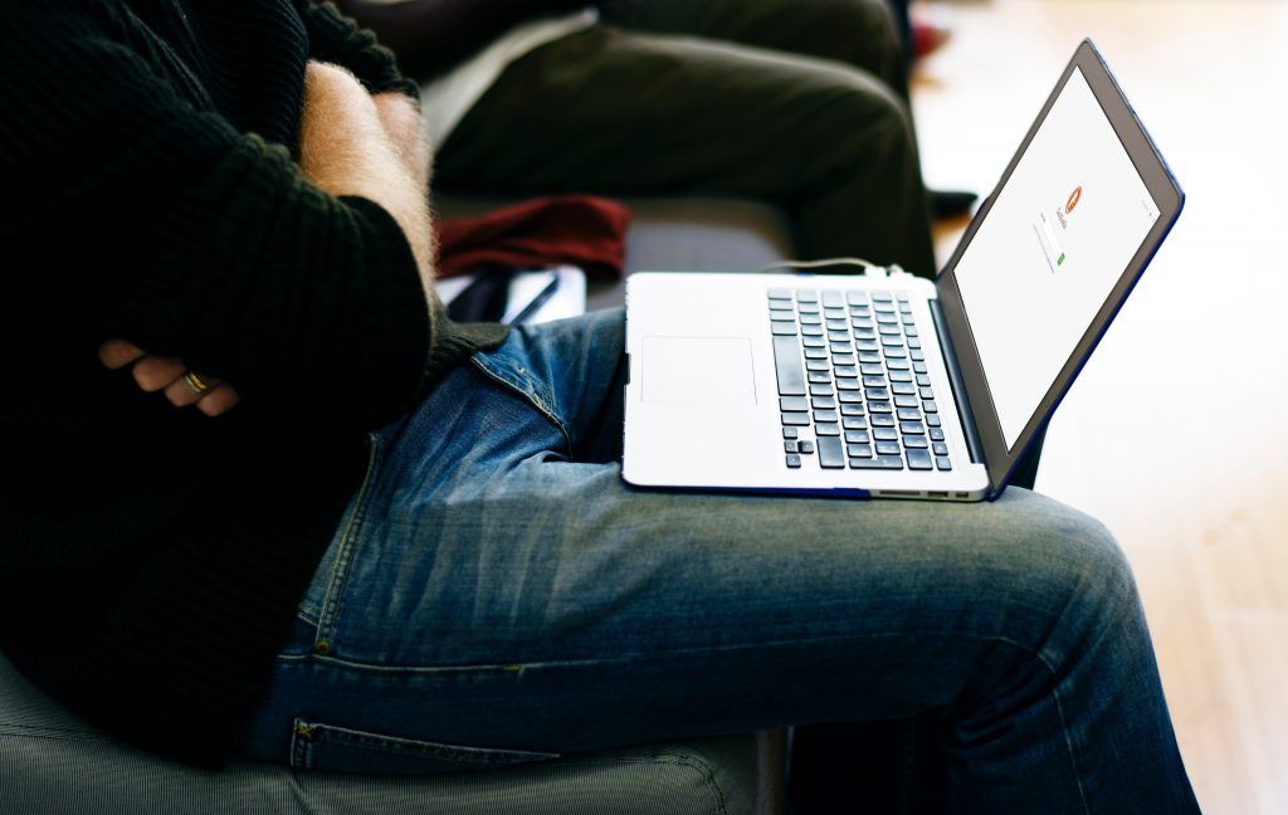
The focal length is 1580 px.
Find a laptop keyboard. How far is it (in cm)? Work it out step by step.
Location: (854, 381)
Edges: (799, 289), (907, 469)
Apparent size = √((907 - 799)² + (469 - 289)²) = 210 px
Physical size ≈ 12.6 cm
Depth = focal length · physical size / apparent size = 1580 · 12.6 / 210 = 94.8 cm
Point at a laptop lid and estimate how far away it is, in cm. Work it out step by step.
Location: (1053, 257)
Edges: (990, 484), (1115, 83)
Apparent size = √((1115 - 990)² + (484 - 83)²) = 420 px
Physical size ≈ 24.3 cm
Depth = focal length · physical size / apparent size = 1580 · 24.3 / 420 = 91.4 cm
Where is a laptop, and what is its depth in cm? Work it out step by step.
Location: (904, 333)
Edges: (627, 477), (1179, 191)
Apparent size = √((1179 - 627)² + (477 - 191)²) = 622 px
Physical size ≈ 36.8 cm
Depth = focal length · physical size / apparent size = 1580 · 36.8 / 622 = 93.5 cm
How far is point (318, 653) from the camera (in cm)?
83.4
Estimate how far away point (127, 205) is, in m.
0.771
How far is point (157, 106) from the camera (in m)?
0.771
